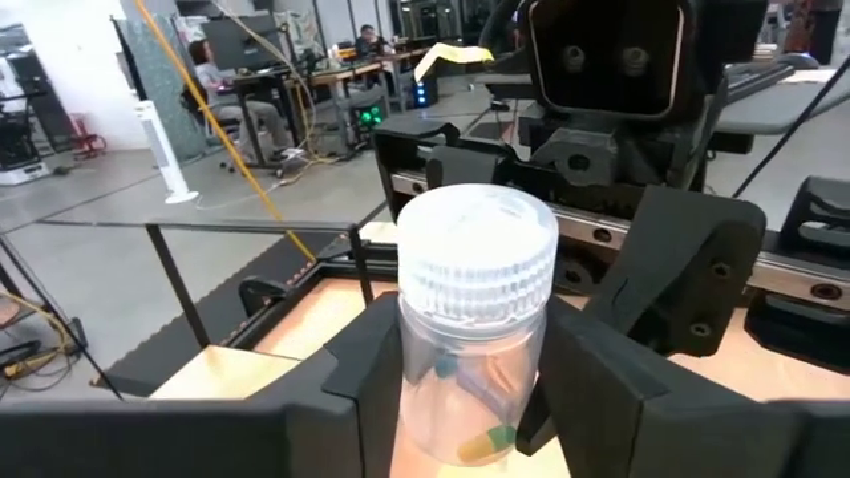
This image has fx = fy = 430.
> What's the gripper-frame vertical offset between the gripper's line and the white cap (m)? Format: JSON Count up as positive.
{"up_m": 0.03}
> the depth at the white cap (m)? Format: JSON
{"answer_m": 0.08}
